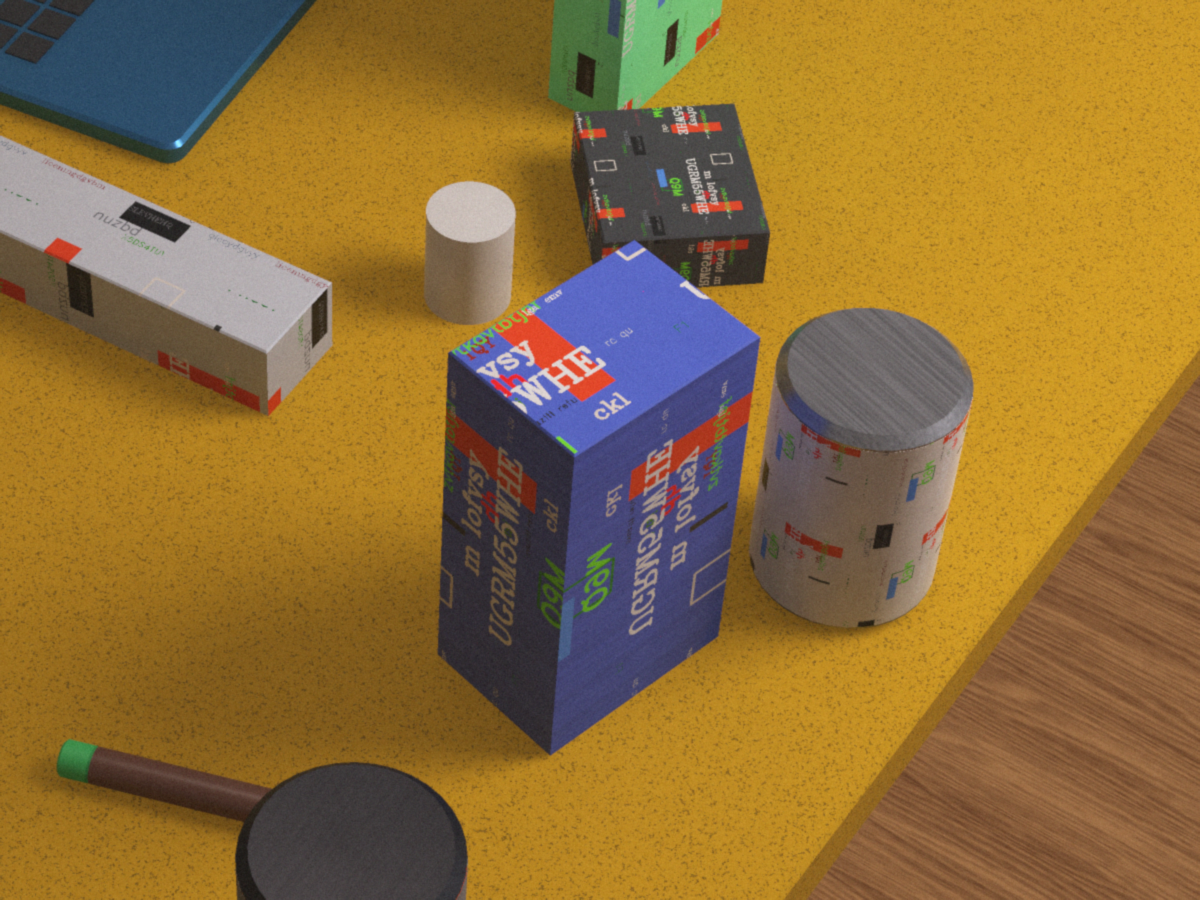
Depth ordering question: the spot at pixel (x=369, y=148) in front of the can located at (x=858, y=466) relative to the camera? Answer in JSON.
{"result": false}
Need to know if the cylinder located at (x=469, y=252) is further from the camera than the box located at (x=591, y=492). Answer in JSON.
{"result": true}
The can located at (x=858, y=466) and the box located at (x=591, y=492): distance (centimetres)? Answer in JSON.
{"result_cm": 12}
Judging from the image, how far is the cylinder located at (x=469, y=252) from the spot at pixel (x=577, y=543) (centimetres)? Answer in JSON.
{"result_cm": 24}
Looking at this photo, what's the depth of the spot at pixel (x=532, y=466) (centimetres)? Answer in JSON.
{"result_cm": 103}
What's the camera depth reading for the spot at pixel (x=577, y=543) (centimetres)? Answer in JSON.
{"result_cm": 104}
Let me know the depth of the spot at pixel (x=360, y=483). Answer in centimetres. Answer in JSON.
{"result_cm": 122}
distance from camera to the spot at pixel (x=470, y=642) (centimetres)? Answer in JSON.
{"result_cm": 113}
